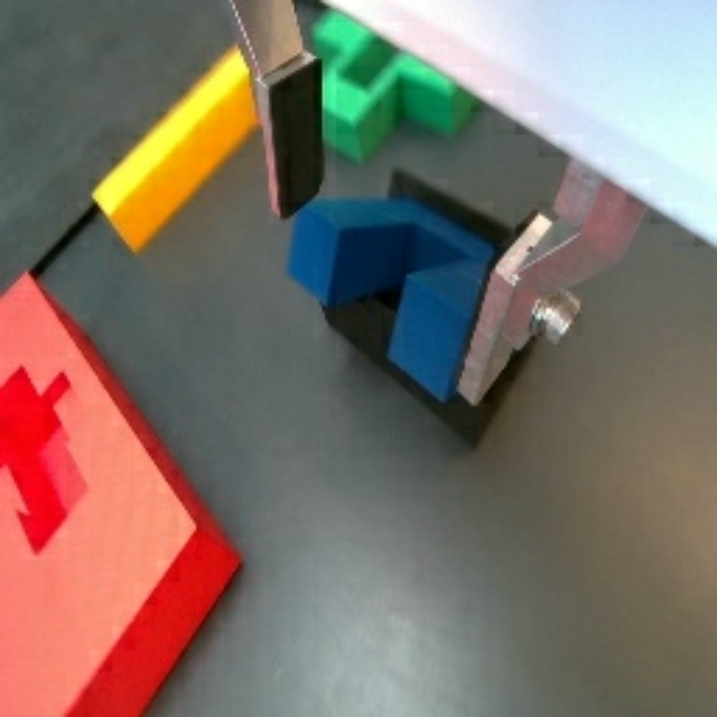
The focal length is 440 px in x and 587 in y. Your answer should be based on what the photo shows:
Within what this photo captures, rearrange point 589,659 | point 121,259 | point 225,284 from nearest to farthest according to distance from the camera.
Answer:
point 589,659 → point 225,284 → point 121,259

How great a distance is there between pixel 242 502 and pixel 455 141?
25.9cm

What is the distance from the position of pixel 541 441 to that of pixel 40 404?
0.32m

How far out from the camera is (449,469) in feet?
0.80

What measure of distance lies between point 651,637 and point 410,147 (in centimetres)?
29.0

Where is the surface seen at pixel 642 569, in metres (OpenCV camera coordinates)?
(0.136, 0.073, 0.202)

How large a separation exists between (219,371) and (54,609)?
0.464ft

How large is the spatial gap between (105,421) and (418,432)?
0.18 meters

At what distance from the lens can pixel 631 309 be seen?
255 millimetres

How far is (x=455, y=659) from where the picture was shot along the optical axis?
0.674 ft

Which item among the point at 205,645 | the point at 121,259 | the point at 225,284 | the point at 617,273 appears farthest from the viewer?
the point at 121,259

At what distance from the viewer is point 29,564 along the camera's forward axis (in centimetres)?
21.9

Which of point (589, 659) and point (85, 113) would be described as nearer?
point (589, 659)

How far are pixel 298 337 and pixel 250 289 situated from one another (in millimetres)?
57

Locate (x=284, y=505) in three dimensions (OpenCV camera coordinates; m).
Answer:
(-0.039, 0.063, 0.258)

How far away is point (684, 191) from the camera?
0.200 feet

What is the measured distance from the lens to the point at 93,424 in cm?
24.6

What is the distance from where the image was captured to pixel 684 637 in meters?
0.19

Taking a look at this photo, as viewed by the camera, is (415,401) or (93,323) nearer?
(415,401)

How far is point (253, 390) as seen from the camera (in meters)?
0.30

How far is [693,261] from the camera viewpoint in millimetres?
258

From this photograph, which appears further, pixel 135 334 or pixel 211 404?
pixel 135 334

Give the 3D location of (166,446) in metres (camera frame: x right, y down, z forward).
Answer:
(-0.124, 0.043, 0.295)
